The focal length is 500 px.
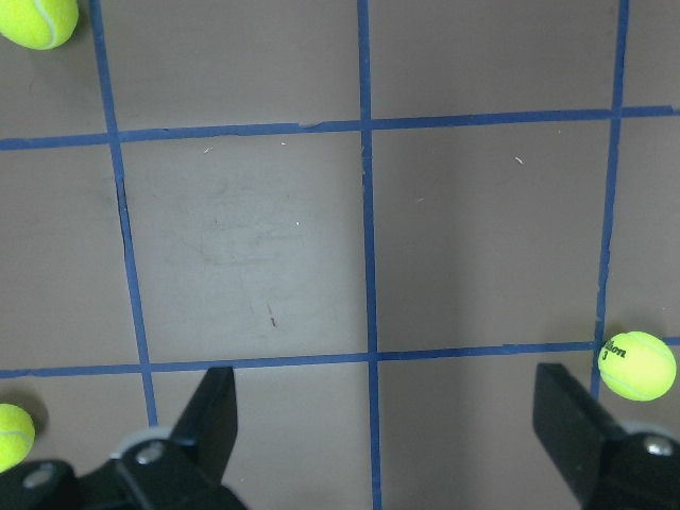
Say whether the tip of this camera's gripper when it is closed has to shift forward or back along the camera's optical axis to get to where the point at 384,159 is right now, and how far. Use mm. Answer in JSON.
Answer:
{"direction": "forward", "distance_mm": 321}

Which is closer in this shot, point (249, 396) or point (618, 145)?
point (618, 145)

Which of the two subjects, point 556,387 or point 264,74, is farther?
point 264,74

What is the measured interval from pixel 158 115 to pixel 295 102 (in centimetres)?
12.9

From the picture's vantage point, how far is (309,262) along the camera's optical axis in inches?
19.71

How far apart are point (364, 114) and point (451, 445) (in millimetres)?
368

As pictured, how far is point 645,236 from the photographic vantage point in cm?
50.2

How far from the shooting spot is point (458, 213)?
49.3cm

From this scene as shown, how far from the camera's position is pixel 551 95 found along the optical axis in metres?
0.470

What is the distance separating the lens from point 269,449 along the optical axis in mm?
547

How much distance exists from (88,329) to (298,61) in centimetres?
34.3

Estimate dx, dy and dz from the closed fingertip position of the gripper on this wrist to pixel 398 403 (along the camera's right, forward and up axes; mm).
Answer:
(43, 378, -124)

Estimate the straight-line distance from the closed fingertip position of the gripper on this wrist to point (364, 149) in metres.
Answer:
0.347

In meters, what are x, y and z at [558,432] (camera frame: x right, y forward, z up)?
(0.054, 0.127, -0.046)

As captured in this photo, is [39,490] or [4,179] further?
[4,179]

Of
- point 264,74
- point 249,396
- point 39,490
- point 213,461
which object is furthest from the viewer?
point 249,396

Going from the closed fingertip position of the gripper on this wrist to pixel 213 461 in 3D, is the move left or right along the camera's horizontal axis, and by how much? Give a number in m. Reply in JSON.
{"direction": "left", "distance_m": 0.044}

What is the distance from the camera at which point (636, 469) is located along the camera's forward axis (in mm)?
92

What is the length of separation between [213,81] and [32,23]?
0.145m

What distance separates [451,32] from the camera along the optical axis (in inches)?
17.93

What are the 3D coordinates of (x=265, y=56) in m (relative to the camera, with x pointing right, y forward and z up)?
(-0.077, 0.457, 0.181)

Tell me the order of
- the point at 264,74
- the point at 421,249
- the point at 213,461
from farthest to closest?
the point at 421,249 → the point at 264,74 → the point at 213,461

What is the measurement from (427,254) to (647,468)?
1.352ft

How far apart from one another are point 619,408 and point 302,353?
1.157 feet

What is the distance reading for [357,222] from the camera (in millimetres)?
493

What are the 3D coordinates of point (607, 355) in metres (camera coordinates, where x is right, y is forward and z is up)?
(0.257, 0.494, -0.102)

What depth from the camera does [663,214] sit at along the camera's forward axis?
0.498 m
